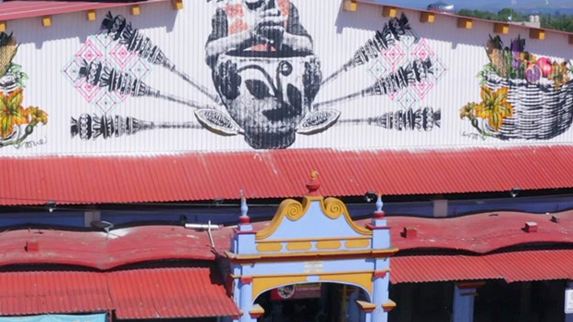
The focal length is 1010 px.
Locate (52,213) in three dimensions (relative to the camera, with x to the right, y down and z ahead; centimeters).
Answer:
(-589, 132, 2510)

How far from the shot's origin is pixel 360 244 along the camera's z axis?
79.7 ft

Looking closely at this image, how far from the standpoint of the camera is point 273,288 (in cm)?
2406

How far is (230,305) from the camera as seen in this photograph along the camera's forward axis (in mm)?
23161

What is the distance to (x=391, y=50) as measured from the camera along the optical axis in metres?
28.4

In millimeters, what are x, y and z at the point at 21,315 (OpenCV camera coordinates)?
(-5730, 3333, 21647)

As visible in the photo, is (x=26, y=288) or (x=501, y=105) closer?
(x=26, y=288)

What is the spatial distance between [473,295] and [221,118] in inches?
316

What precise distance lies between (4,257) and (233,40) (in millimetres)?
8449

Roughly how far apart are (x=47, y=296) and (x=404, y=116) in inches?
454

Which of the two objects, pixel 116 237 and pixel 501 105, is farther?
pixel 501 105

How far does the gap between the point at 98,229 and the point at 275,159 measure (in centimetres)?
518

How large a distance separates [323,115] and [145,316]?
8.49 metres

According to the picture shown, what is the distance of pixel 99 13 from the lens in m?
25.5

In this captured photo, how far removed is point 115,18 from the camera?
84.3 ft

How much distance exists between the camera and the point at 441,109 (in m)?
29.0

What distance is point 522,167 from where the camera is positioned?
2890cm

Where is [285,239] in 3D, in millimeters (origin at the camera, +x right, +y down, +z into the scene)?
(-52, 1798, 23595)

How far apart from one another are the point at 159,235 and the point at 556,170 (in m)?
11.5

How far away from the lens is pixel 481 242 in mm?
26562
